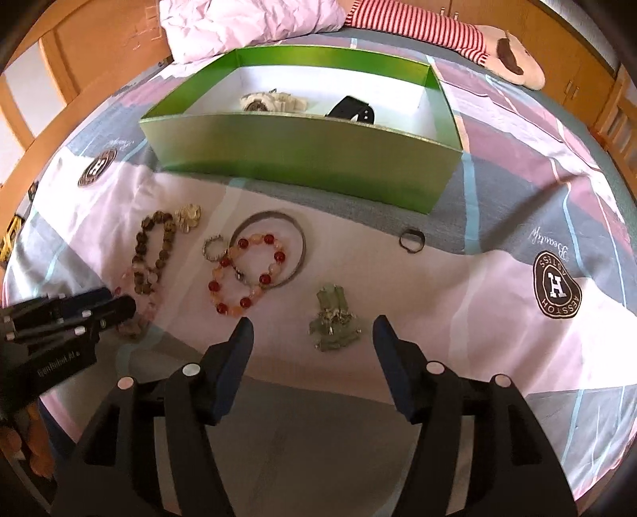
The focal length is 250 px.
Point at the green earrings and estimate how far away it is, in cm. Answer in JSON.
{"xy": [332, 318], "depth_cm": 15.4}
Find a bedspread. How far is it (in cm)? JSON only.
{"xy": [457, 318], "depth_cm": 15.2}
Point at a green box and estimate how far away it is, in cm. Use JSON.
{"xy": [302, 158], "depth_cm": 17.3}
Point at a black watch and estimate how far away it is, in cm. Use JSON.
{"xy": [352, 109], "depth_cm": 16.7}
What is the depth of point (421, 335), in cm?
14.8
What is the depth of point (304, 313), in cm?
15.6
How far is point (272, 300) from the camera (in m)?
0.160
